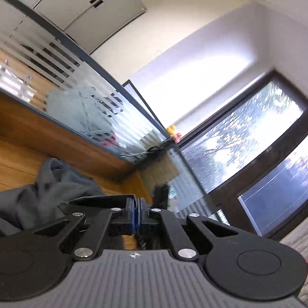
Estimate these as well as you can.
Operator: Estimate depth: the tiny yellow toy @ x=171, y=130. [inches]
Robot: 33.3 in
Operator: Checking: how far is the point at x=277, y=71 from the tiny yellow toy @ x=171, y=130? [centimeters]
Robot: 172.9 cm
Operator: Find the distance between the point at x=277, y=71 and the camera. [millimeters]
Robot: 1504 mm
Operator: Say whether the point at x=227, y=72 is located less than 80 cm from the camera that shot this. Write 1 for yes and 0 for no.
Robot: 0
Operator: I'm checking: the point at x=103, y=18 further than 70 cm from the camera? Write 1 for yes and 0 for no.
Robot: 1
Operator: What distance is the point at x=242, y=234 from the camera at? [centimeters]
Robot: 6.6 cm
